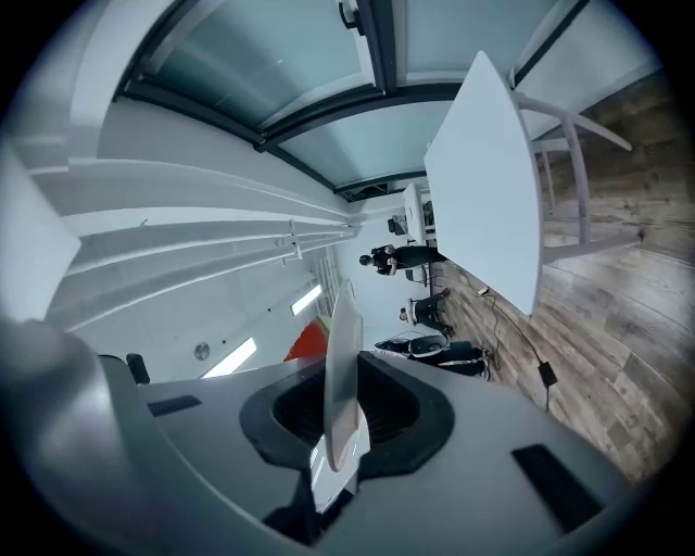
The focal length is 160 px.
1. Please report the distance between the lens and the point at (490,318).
about 148 centimeters
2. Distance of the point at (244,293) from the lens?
about 228 centimeters
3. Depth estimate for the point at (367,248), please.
about 419 centimeters
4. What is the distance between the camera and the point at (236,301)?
about 211 centimeters
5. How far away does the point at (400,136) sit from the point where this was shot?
about 123 centimeters
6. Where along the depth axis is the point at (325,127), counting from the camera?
about 96 centimeters
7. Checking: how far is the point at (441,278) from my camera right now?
about 298 centimeters
